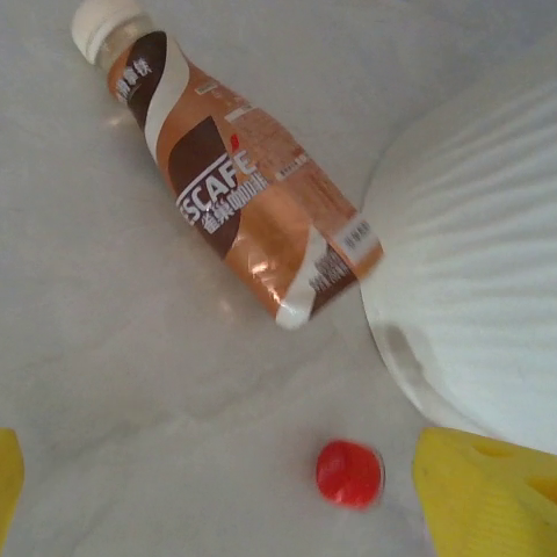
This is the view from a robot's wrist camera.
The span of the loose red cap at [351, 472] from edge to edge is 3.2 cm.
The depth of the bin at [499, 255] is 17.4 cm.
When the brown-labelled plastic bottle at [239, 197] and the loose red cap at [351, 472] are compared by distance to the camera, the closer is the brown-labelled plastic bottle.
